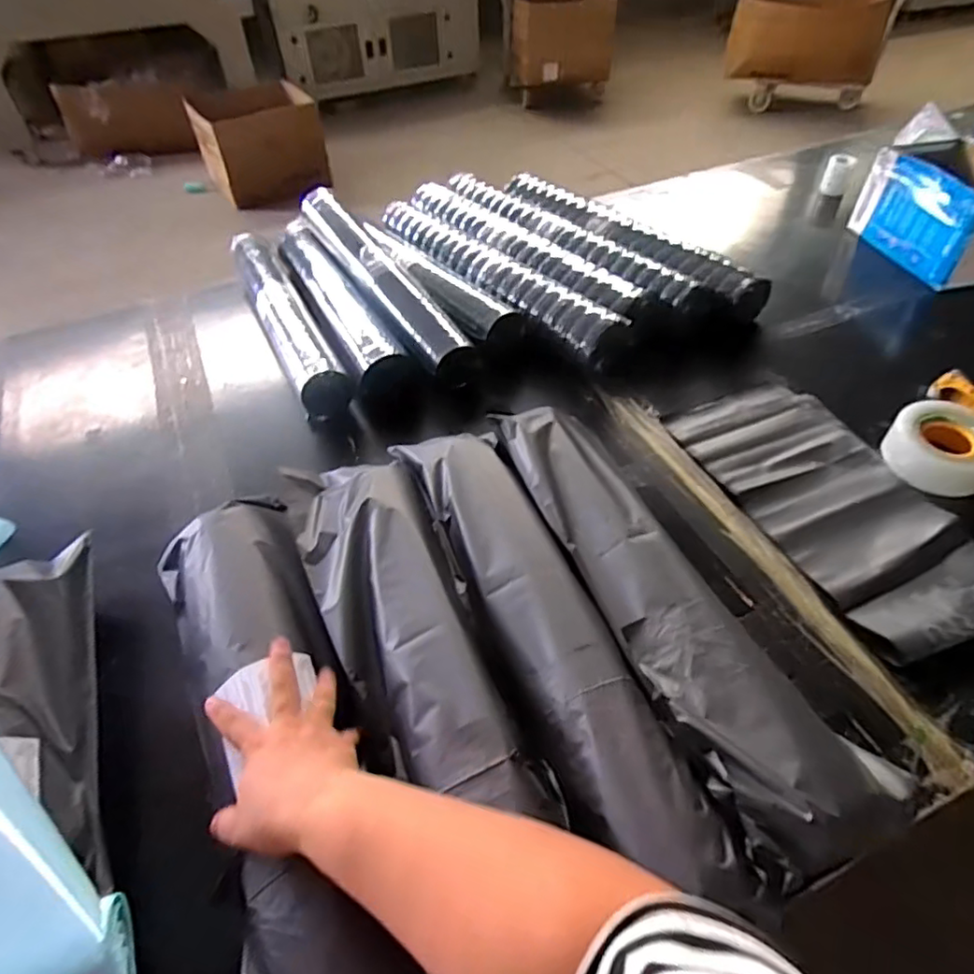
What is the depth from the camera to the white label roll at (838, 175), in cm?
133.7
